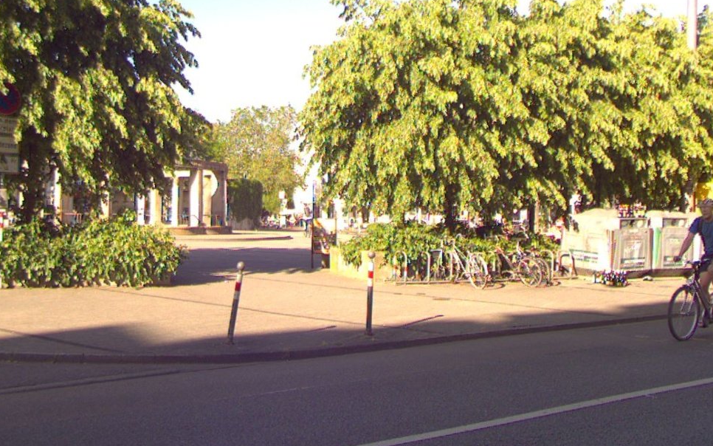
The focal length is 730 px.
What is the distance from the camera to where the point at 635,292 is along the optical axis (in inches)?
587

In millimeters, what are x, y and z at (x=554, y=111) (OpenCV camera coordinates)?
(4463, -2447, 17182)

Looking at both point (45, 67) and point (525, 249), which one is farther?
point (525, 249)

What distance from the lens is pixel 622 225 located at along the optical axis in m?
17.9

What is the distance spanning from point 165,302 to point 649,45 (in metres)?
14.1

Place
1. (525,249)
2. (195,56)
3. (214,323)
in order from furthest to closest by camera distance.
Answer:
(525,249) > (195,56) > (214,323)

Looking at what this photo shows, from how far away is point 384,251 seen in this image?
53.2ft

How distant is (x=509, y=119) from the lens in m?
16.8

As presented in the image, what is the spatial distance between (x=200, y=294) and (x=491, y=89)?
783 cm

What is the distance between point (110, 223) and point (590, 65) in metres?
12.0

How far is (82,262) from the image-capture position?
526 inches

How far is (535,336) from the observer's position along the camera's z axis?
989 centimetres

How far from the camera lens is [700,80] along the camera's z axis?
67.8ft

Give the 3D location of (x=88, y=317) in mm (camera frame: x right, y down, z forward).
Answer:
(-3704, 1257, 9734)

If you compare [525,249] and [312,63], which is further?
[312,63]

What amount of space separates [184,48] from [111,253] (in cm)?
433

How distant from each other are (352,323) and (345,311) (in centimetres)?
110

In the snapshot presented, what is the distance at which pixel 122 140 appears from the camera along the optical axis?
14039 millimetres

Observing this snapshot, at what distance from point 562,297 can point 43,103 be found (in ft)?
33.0

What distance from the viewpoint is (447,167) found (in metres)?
16.0

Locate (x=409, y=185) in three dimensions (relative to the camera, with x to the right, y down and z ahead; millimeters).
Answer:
(1143, -813, 16475)

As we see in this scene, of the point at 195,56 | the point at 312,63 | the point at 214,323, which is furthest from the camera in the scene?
the point at 312,63

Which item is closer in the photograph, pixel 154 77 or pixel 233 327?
pixel 233 327
